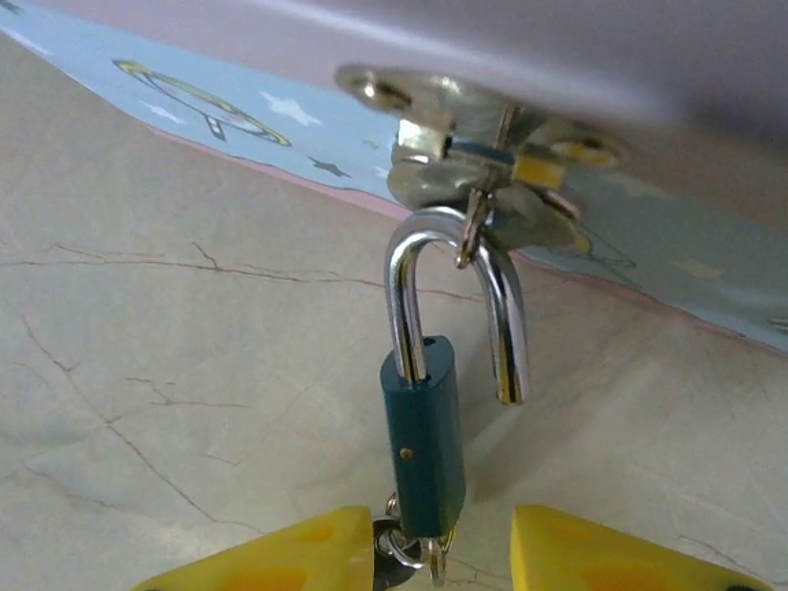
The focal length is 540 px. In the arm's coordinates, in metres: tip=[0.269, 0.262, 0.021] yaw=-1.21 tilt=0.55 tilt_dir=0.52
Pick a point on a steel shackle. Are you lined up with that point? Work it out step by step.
Steel shackle: at (406, 295)
Spot straight below the gripper: (440, 534)
Error right in the picture ≈ -0.003 m
Error up in the picture ≈ 0.038 m
Picture right, in the arm's axes = (cos(yaw), sin(yaw)) = (cos(-1.21), sin(-1.21)) = (0.353, -0.936)
Picture up, in the arm's axes = (-sin(yaw), cos(yaw)) = (0.936, 0.353)
Move = error right × picture right + error up × picture up = -0.003 × (0.353, -0.936) + 0.038 × (0.936, 0.353) = (0.035, 0.016) m
New position = tip + move = (0.269, 0.262) + (0.035, 0.016) = (0.304, 0.278) m
Length of the move = √(0.035² + 0.016²) = 0.038 m
Lined up (within 0.02 m)? 0.038 ≥ 0.02, so no
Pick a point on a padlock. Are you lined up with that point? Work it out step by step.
Padlock: at (422, 439)
Spot straight below the gripper: (440, 534)
Error right in the picture ≈ -0.002 m
Error up in the picture ≈ 0.018 m
Picture right, in the arm's axes = (cos(yaw), sin(yaw)) = (cos(-1.21), sin(-1.21)) = (0.353, -0.936)
Picture up, in the arm's axes = (-sin(yaw), cos(yaw)) = (0.936, 0.353)
Move = error right × picture right + error up × picture up = -0.002 × (0.353, -0.936) + 0.018 × (0.936, 0.353) = (0.016, 0.008) m
New position = tip + move = (0.269, 0.262) + (0.016, 0.008) = (0.285, 0.270) m
Length of the move = √(0.016² + 0.008²) = 0.018 m
Lined up (within 0.02 m)? 0.018 < 0.02, so yes
